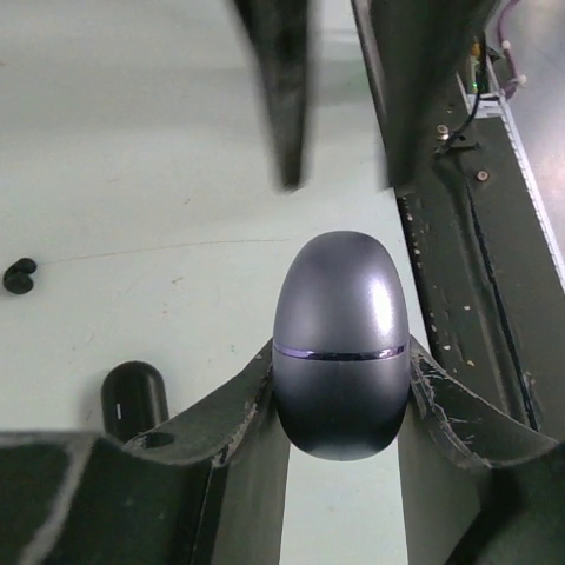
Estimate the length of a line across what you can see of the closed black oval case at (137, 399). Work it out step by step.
Actual span ≈ 3.8 cm
Edge pixels: (102, 405), (165, 396)
Apparent span = √((165 - 102)² + (405 - 396)²) = 64 px
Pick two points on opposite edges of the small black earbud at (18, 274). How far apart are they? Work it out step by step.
Actual span ≈ 2.7 cm
Edge pixels: (15, 294), (22, 257)
Apparent span = √((22 - 15)² + (294 - 257)²) = 38 px
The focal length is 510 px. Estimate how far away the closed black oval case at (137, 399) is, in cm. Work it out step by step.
Distance from the camera = focal length × actual span / apparent span = 510 × 3.8 / 64 = 30.3 cm
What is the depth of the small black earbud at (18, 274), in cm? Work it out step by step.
Distance from the camera = focal length × actual span / apparent span = 510 × 2.7 / 38 = 36.2 cm
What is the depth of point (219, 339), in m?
0.368
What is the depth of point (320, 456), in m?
0.100
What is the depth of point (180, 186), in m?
0.416
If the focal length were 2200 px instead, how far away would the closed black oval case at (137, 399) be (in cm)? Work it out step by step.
Distance from the camera = focal length × actual span / apparent span = 2200 × 3.8 / 64 = 130.6 cm
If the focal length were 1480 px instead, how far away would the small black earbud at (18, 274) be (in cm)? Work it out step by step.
Distance from the camera = focal length × actual span / apparent span = 1480 × 2.7 / 38 = 105.2 cm
